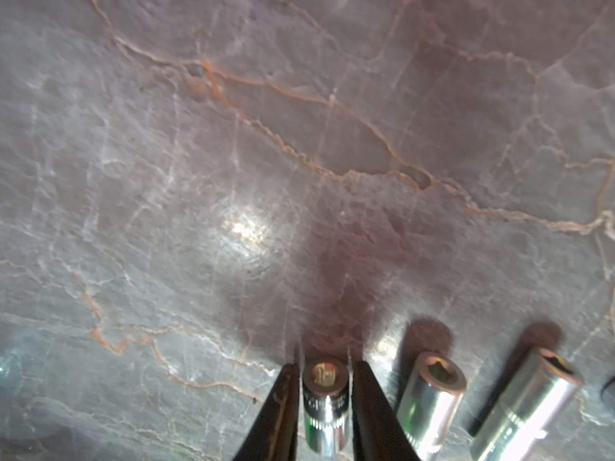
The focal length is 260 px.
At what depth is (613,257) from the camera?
7.5 cm

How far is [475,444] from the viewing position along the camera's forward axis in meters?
0.097

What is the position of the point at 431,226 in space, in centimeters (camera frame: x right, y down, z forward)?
(4.0, -0.1, 8.0)

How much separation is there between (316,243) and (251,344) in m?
0.047

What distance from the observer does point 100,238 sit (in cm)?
9.6

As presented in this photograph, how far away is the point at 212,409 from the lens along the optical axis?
114 millimetres

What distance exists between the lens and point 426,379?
8.2 centimetres

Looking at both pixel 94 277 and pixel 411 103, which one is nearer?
pixel 411 103

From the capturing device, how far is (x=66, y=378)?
0.118 metres

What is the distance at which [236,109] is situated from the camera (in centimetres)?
7.8

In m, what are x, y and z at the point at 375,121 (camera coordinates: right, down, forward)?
(0.020, -0.029, 0.074)

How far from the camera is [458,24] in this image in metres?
0.064

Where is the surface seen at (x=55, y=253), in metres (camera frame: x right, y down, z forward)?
(-0.090, 0.008, 0.100)

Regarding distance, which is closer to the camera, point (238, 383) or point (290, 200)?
point (290, 200)

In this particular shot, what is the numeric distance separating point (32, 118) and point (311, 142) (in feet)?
0.285

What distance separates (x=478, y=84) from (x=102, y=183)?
118 mm

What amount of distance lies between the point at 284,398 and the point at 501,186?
8.8 centimetres

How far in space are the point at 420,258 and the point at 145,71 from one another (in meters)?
0.099

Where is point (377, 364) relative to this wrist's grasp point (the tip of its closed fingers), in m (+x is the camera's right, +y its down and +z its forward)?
(0.020, -0.002, 0.002)

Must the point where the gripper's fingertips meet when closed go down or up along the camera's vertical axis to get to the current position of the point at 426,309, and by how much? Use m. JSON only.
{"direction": "up", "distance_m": 0.024}

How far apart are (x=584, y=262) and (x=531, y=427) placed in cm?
5.5

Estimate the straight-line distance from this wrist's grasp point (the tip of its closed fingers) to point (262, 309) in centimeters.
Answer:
3.3

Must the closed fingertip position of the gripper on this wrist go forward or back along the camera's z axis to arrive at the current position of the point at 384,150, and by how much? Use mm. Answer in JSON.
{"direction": "back", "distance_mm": 20}

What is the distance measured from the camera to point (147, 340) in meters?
0.107

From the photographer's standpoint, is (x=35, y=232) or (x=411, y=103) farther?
(x=35, y=232)
